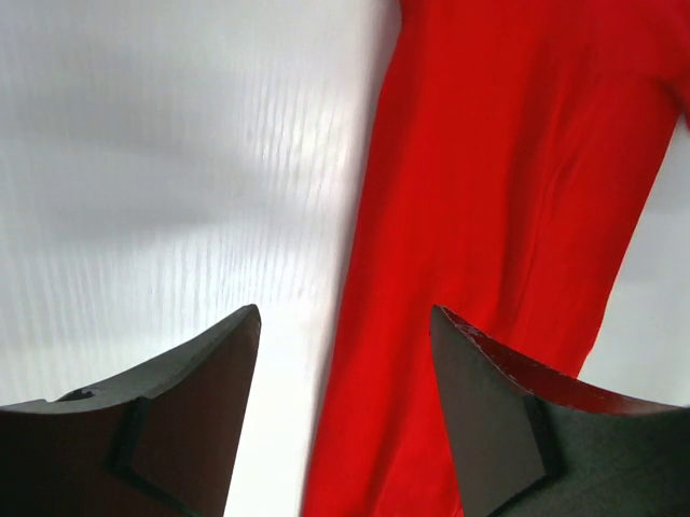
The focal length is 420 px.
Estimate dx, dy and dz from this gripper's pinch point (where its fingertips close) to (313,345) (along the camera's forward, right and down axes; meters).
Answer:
(0.077, -0.017, 0.026)

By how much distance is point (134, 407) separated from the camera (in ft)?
0.214

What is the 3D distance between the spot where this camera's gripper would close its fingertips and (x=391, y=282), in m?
0.077

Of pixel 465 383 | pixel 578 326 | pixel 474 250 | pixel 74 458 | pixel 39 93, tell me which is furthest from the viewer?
pixel 578 326

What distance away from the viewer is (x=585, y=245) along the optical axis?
27.5 centimetres

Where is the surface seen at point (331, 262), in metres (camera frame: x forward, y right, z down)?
(0.211, -0.008, -0.002)

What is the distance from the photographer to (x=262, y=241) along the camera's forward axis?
7.62 inches

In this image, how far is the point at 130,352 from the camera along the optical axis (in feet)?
0.619

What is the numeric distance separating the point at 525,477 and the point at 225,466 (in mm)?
77

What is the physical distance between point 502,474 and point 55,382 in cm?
18.5

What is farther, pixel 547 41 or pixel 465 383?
pixel 547 41

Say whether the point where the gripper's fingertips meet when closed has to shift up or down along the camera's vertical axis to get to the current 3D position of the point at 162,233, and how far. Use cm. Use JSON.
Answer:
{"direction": "up", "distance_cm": 3.0}

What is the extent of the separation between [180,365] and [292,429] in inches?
6.69

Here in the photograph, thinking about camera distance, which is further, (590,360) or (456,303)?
(590,360)

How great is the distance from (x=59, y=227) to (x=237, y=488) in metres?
0.173

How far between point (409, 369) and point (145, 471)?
200mm

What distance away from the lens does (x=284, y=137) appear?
0.589 feet

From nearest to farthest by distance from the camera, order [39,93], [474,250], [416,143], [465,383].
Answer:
[465,383]
[39,93]
[416,143]
[474,250]

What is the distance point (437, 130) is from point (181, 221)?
0.122m

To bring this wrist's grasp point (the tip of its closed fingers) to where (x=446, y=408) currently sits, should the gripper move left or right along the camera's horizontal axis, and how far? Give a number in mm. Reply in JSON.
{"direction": "right", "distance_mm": 32}

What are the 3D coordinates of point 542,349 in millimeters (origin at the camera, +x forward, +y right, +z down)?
(301, 140, 60)

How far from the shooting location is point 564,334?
305 millimetres

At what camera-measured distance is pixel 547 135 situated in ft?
0.732

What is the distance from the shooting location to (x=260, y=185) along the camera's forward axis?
18.3cm

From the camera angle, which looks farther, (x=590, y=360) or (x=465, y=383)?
(x=590, y=360)

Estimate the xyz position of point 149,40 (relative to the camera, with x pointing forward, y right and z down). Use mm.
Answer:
(149, -70, -80)

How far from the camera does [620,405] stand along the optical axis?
6.2cm
